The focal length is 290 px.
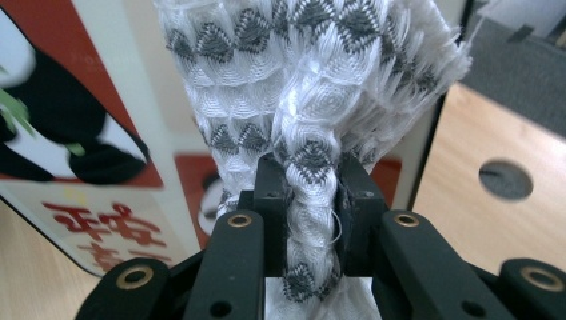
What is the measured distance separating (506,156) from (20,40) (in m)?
0.413

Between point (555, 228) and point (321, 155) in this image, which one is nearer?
point (321, 155)

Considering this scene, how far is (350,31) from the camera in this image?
0.063 metres

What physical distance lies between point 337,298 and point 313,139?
50 millimetres

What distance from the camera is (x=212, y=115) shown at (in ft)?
0.283

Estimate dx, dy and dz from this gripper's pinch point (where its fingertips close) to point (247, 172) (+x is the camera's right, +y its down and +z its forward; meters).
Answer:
(-0.020, -0.002, -0.017)

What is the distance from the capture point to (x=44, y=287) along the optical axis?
0.320 metres

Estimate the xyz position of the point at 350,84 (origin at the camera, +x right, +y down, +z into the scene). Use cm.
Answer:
(1.6, -1.8, 6.8)

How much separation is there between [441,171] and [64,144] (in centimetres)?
33.9

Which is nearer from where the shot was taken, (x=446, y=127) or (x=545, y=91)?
(x=446, y=127)

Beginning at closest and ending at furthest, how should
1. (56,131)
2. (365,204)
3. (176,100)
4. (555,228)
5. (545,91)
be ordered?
1. (365,204)
2. (176,100)
3. (56,131)
4. (555,228)
5. (545,91)

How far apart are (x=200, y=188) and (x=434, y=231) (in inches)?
5.73

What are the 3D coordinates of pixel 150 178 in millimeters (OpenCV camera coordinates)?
(-83, 12, 183)

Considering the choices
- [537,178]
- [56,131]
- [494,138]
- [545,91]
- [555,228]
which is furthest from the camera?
[545,91]

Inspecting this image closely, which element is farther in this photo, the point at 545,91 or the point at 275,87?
the point at 545,91

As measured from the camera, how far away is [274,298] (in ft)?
0.281

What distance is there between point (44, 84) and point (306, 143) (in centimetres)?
14.8

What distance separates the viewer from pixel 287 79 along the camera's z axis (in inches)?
3.01

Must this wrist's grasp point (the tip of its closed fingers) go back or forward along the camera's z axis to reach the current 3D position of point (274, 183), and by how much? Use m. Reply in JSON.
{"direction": "back", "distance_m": 0.034}

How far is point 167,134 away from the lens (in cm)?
15.6

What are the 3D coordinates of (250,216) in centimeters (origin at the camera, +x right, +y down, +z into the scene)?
(-0.8, 1.4, 7.0)

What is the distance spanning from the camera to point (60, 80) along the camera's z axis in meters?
0.142

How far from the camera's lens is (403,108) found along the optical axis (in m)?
0.082

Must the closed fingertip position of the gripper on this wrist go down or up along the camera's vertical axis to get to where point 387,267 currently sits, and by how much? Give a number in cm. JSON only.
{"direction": "down", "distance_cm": 1.9}

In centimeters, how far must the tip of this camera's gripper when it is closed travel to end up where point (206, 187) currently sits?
9.0

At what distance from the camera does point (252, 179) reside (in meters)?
0.096

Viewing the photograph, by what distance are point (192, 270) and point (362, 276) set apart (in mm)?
45
